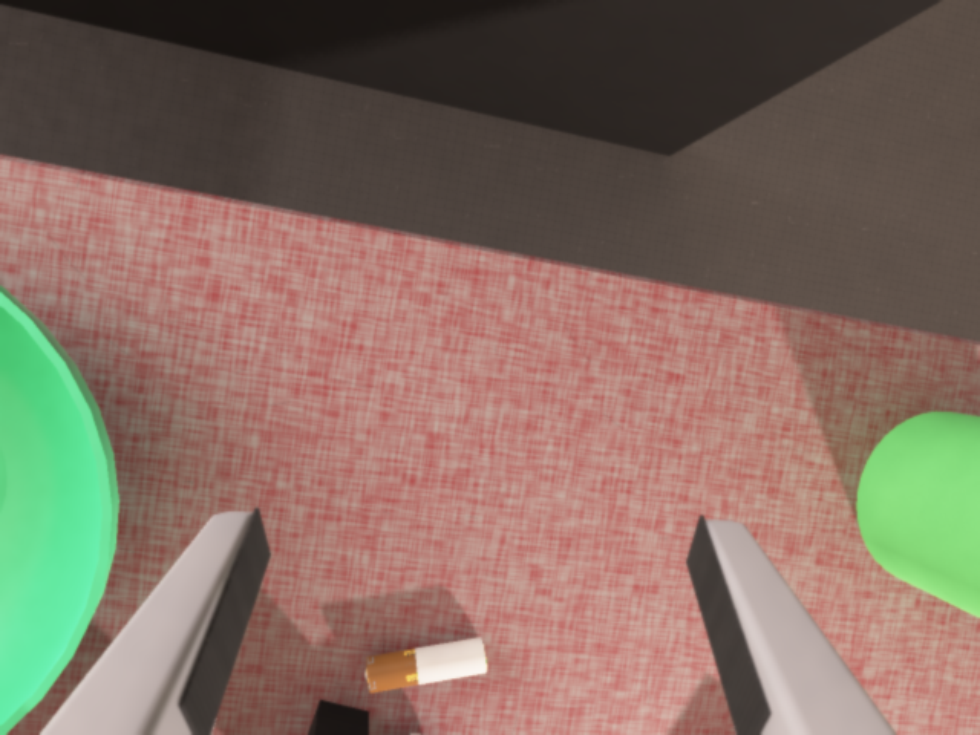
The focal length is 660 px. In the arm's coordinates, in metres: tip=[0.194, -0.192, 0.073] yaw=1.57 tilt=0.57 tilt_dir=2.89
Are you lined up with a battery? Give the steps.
Battery: pixel (424, 665)
Where the gripper would land: (420, 409)
Error right in the picture ≈ 0.002 m
Error up in the picture ≈ -0.106 m
Picture right, in the arm's axes = (cos(yaw), sin(yaw)) = (cos(1.57), sin(1.57)) = (0.001, 1.000)
Picture up, in the arm's axes = (-sin(yaw), cos(yaw)) = (-1.000, 0.001)
Move = error right × picture right + error up × picture up = 0.002 × (0.001, 1.000) + (-0.106) × (-1.000, 0.001) = (0.106, 0.002) m
Goal = tip + move = (0.194, -0.192) + (0.106, 0.002) = (0.300, -0.190) m
Distance to move = √(0.106² + 0.002²) = 0.106 m
Lined up (within 0.02 m)? 0.106 ≥ 0.02, so no
